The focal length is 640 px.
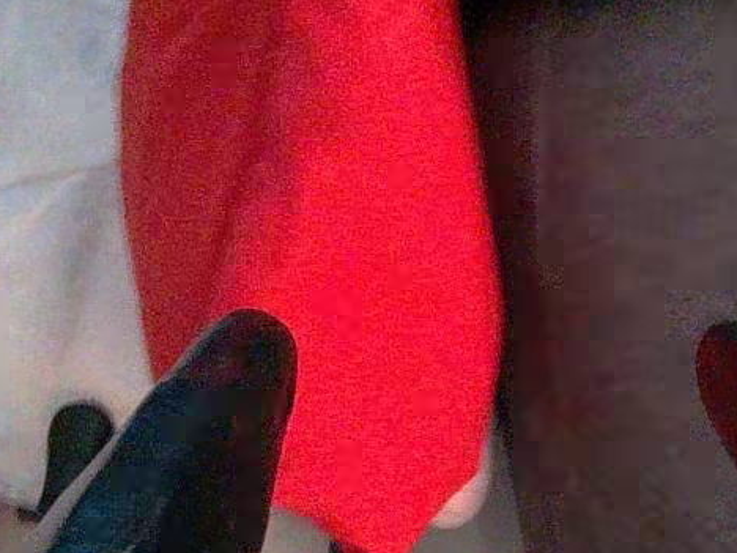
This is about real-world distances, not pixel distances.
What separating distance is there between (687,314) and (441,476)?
11.4 centimetres

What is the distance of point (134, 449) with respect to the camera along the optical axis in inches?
2.50

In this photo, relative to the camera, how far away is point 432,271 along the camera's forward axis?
20.9 centimetres

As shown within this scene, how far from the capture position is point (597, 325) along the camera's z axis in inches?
10.06

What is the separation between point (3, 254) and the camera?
0.709 meters

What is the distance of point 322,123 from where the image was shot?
0.182 m

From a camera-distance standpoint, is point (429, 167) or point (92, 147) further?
point (92, 147)

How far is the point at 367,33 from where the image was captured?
17.9 cm

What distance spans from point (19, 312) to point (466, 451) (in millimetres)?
614

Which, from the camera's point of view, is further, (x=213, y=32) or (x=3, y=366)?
(x=3, y=366)

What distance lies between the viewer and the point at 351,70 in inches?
7.08

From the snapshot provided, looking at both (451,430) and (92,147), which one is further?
(92,147)

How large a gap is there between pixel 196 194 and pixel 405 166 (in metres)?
0.093

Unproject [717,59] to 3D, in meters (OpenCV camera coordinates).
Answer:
(0.135, -0.084, 0.241)

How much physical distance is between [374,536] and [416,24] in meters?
0.165

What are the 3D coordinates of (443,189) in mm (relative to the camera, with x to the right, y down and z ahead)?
(24, -27, 204)

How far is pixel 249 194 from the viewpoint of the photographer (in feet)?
0.634
